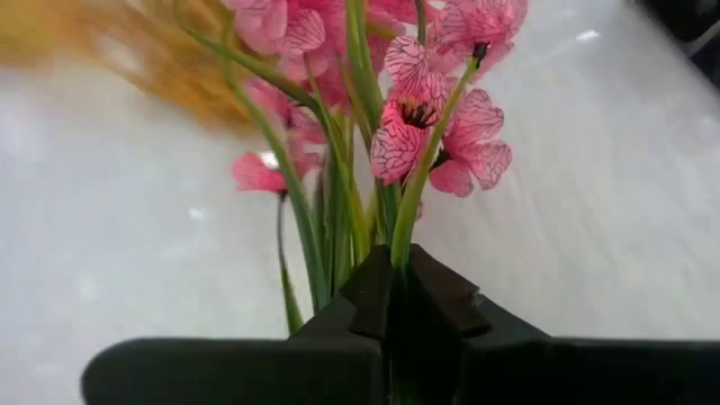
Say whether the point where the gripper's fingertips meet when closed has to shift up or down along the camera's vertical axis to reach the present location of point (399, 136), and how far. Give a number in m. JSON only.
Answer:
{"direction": "up", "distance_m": 0.038}

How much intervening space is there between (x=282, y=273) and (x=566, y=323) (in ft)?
0.385

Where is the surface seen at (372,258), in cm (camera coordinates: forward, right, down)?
(9.5, 0.3, 1.4)

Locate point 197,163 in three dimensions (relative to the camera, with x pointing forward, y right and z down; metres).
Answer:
(0.187, -0.085, -0.022)

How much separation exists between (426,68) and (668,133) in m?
0.129

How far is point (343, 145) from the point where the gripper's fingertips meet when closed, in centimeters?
4.1

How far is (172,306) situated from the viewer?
0.165m

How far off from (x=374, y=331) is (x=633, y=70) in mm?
183

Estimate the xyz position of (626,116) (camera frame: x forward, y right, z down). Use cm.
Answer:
(16.1, 11.7, -4.0)

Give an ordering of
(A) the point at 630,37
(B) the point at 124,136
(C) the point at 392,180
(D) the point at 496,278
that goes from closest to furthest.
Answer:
(C) the point at 392,180 < (D) the point at 496,278 < (A) the point at 630,37 < (B) the point at 124,136

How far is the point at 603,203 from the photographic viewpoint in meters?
0.151

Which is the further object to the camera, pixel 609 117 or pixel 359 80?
pixel 609 117

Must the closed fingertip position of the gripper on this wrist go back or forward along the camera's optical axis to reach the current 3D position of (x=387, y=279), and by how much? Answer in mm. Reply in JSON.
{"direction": "back", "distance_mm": 27}

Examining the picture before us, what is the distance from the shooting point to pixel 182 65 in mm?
178

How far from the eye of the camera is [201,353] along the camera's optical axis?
0.115 ft

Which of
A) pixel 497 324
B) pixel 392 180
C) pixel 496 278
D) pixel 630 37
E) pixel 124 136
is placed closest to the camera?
pixel 497 324

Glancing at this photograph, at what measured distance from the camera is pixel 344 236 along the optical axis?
0.358ft

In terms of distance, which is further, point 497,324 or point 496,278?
point 496,278

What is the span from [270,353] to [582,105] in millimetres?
181

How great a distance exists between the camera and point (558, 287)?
0.144 meters

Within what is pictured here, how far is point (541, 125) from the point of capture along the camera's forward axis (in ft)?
0.542

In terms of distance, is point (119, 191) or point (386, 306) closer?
point (386, 306)

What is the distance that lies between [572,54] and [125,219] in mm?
235

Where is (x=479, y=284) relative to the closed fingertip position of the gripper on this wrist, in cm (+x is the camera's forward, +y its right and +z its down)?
(3.9, 3.8, 1.3)

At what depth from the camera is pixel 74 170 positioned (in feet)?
0.650

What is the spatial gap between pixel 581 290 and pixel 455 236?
0.172 feet

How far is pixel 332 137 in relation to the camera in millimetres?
116
